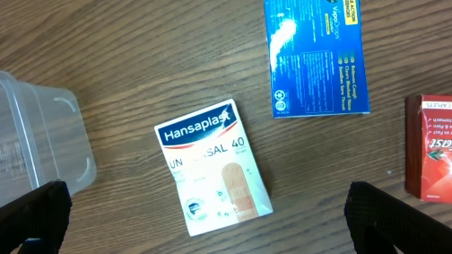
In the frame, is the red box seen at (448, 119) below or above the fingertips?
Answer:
In the frame, the red box seen at (448, 119) is above the fingertips.
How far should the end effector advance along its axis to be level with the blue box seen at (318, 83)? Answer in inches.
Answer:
In the gripper's forward direction, the gap from the tips to the blue box seen at (318, 83) measures 6.5 in.
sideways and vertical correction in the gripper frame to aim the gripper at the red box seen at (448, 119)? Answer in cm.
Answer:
The in-plane displacement from the gripper axis to the red box seen at (448, 119) amounts to 19.6 cm to the right and 4.6 cm down.
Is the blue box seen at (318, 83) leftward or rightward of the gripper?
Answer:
To reach the blue box seen at (318, 83), the hand has to go right.
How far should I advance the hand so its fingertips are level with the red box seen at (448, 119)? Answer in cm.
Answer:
The gripper's remaining advance to be level with the red box seen at (448, 119) is 13.1 cm.
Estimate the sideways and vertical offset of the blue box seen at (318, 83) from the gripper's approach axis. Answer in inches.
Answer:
The in-plane displacement from the gripper axis to the blue box seen at (318, 83) amounts to 4.0 in to the right and 1.2 in down.
